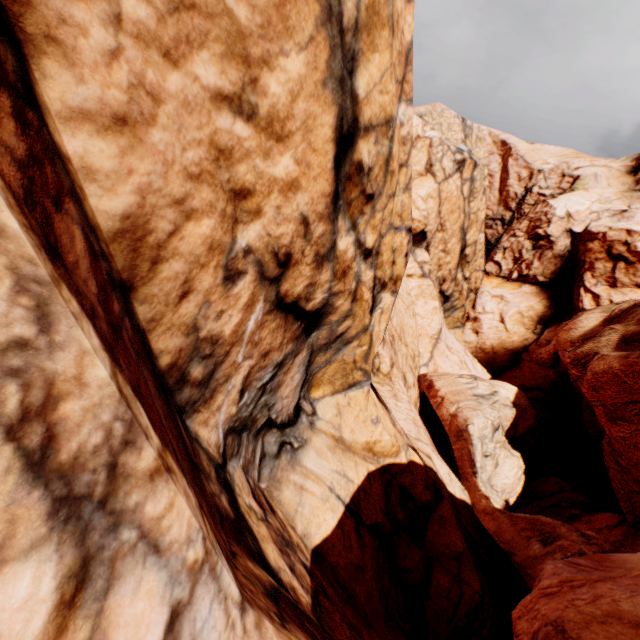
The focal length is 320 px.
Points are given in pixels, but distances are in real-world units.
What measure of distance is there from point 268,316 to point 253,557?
431cm

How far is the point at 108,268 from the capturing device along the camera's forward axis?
3.41 m

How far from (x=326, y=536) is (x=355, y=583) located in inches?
48.1

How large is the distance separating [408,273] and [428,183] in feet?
23.6

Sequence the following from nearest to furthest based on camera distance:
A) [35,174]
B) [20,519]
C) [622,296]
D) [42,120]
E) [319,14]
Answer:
[20,519]
[35,174]
[42,120]
[319,14]
[622,296]

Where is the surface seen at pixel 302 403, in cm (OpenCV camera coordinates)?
(-56, 268, 1029)

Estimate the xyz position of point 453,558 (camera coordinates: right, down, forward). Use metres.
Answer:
(4.33, 7.73, 10.38)

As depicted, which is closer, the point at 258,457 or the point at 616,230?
the point at 258,457

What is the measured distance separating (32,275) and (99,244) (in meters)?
1.47

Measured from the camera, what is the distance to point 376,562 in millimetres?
8789

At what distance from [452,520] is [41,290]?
13.3 metres

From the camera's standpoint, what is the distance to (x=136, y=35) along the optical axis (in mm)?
3215

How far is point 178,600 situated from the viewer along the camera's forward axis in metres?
2.47

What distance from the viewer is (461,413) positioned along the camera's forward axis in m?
16.7

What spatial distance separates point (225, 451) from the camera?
701 cm

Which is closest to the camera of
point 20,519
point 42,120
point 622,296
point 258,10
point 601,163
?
point 20,519

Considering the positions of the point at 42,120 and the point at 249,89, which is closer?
the point at 42,120

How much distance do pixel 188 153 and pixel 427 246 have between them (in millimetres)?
24930

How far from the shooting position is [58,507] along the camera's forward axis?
186 cm

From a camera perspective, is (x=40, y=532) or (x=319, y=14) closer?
(x=40, y=532)

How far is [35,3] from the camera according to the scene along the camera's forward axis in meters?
2.51

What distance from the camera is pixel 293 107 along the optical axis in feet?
17.4

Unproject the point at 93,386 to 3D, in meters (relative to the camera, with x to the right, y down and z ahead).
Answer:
(-1.56, 0.46, 2.21)
